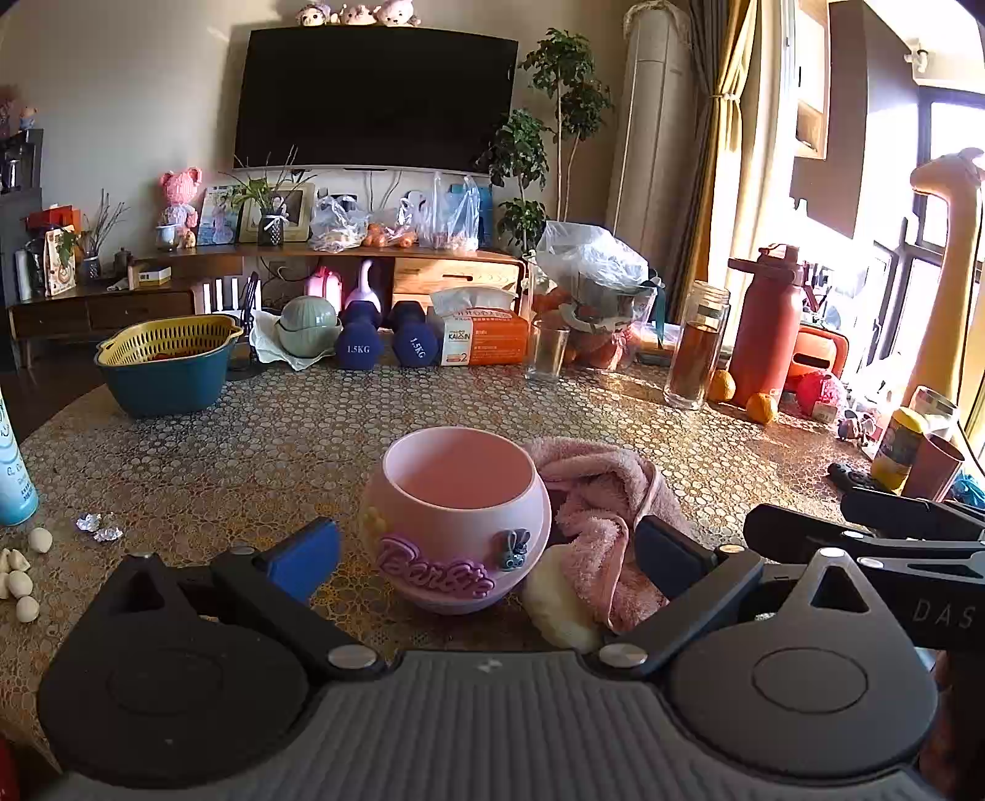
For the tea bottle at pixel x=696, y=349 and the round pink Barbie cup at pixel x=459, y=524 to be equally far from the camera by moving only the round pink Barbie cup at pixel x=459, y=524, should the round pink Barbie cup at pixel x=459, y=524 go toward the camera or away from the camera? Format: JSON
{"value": "away from the camera"}
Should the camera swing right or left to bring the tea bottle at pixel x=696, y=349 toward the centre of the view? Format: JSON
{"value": "right"}
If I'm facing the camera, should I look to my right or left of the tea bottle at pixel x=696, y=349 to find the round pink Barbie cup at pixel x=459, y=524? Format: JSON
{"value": "right"}
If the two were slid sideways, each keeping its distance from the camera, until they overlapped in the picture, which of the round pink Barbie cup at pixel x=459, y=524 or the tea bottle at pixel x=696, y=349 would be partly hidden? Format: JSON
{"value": "the tea bottle"}
